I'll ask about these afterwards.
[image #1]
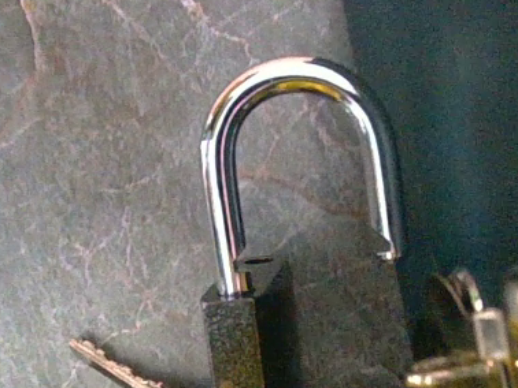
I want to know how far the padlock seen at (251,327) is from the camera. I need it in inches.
2.8 in
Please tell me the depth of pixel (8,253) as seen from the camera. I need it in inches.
4.3 in
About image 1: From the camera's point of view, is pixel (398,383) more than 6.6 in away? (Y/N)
N
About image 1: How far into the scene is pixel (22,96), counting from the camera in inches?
4.5 in
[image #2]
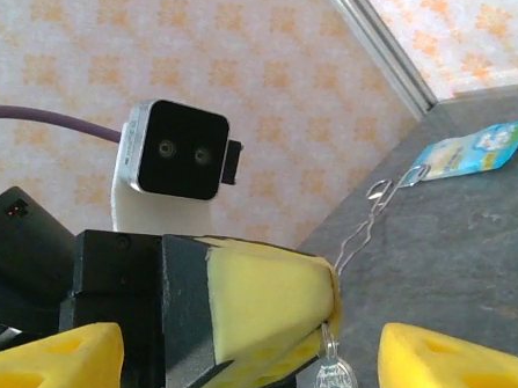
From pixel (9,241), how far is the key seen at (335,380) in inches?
6.8 in
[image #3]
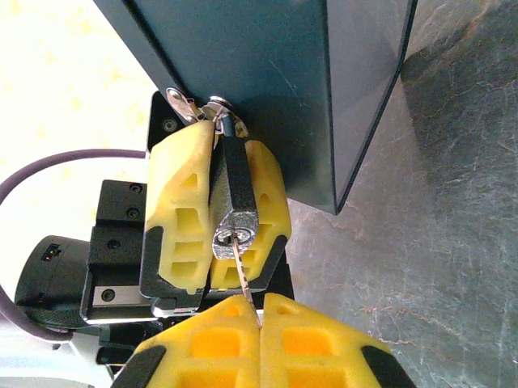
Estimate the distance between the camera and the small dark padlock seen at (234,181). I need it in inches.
3.5 in
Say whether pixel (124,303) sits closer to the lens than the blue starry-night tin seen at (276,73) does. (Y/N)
N
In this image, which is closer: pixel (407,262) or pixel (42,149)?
Pixel (407,262)
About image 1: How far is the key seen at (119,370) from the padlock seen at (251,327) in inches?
1.9 in
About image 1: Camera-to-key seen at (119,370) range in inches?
4.1 in
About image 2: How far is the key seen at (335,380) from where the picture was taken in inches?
5.2 in
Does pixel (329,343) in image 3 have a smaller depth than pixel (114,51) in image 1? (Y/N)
Y
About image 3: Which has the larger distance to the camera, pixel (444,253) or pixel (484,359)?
Pixel (444,253)
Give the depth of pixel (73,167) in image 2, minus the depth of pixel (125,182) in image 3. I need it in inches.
20.5 in
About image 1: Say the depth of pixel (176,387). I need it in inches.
4.1 in
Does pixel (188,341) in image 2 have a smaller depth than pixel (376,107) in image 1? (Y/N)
N
